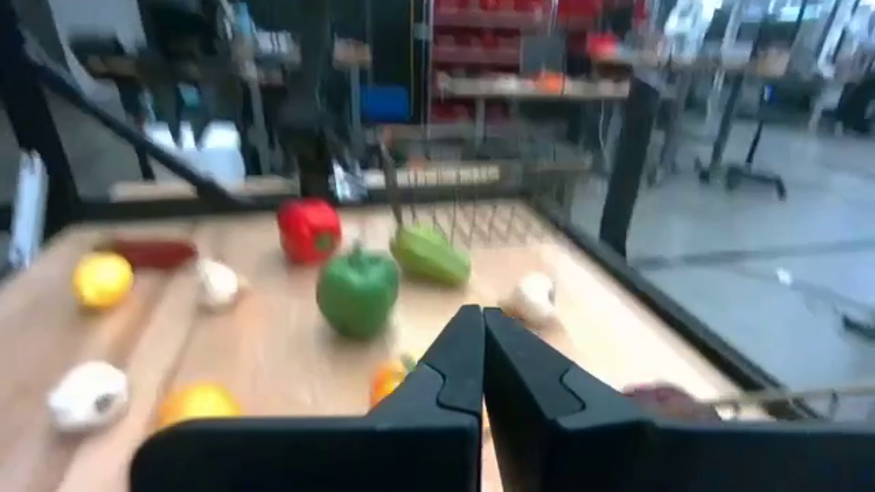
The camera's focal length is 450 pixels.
If rows were numbered upward starting from the bottom edge, which of the white garlic bulb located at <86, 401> or the green pepper located at <357, 287> would be in a lower-numbered row? Answer: the white garlic bulb
If this image were spun half a turn, would the gripper appear left of the white garlic bulb? Answer: yes
In a 1x2 grid whose cells are indexed by decreasing x, which cell contains the white garlic bulb, column 0 or column 1? Answer: column 1
With y measured downward from the top of the image, whose center has the lower y number, the white garlic bulb or the green pepper located at <357, 287>? Answer: the green pepper
